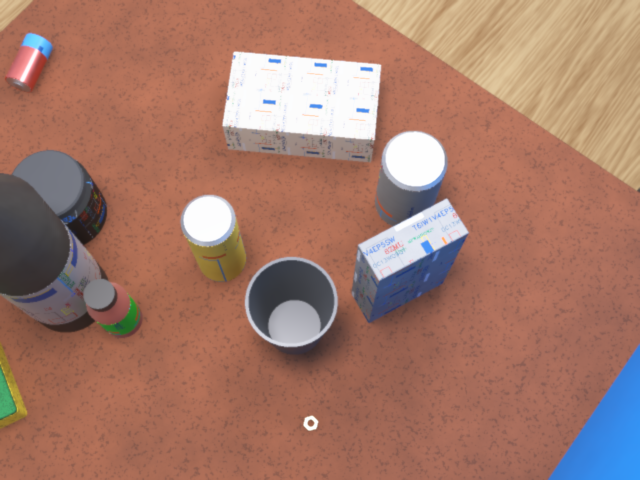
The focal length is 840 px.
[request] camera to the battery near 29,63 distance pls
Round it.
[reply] ~98 cm
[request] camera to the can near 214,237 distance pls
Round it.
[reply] ~80 cm
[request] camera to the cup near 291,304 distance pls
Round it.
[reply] ~91 cm
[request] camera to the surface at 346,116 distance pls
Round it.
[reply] ~92 cm
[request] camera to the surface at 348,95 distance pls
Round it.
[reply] ~93 cm
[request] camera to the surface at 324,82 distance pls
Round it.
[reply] ~93 cm
